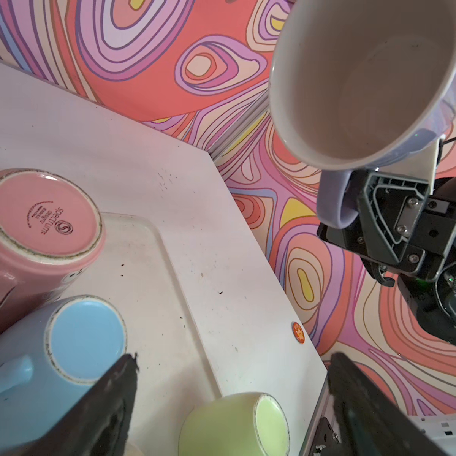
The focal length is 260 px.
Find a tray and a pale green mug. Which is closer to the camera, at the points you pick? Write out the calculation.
Tray: pixel (130, 276), depth ≈ 35.5 cm
Pale green mug: pixel (239, 425), depth ≈ 25.4 cm
Depths: 25.4 < 35.5
Answer: pale green mug
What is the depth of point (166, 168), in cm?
59.1
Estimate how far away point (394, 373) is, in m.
0.65
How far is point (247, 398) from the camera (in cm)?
27.4
